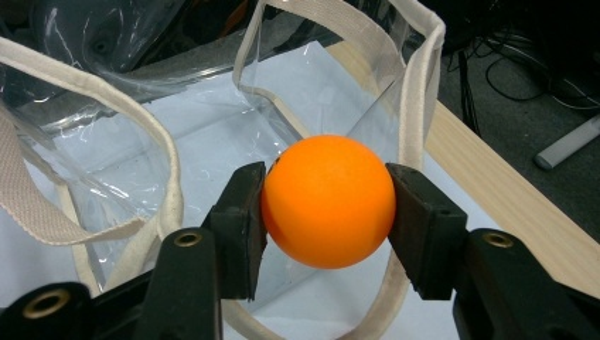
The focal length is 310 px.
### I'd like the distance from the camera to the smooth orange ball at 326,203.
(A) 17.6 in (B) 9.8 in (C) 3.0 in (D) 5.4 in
C

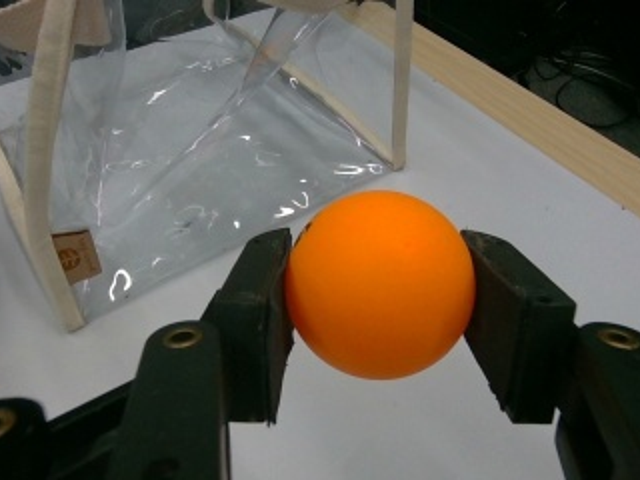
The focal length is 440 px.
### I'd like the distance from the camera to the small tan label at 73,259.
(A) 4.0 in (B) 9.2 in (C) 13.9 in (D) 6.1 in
B

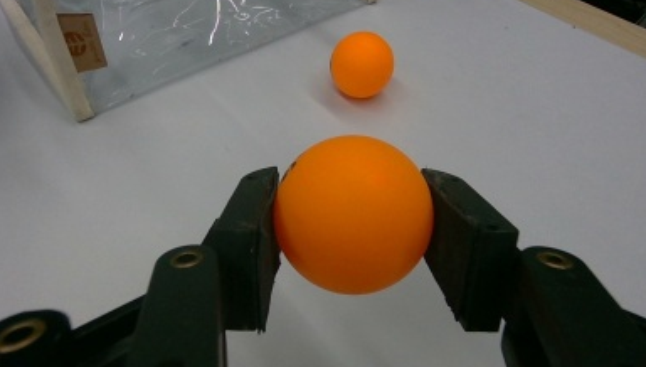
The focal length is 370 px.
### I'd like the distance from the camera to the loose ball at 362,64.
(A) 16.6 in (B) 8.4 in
B

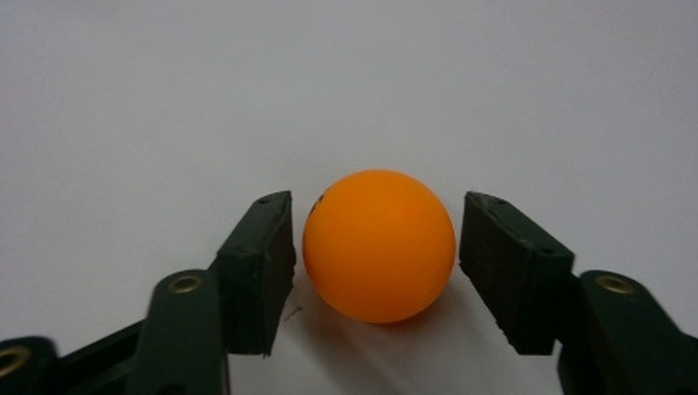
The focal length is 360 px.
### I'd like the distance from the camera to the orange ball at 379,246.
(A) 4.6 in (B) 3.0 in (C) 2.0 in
B

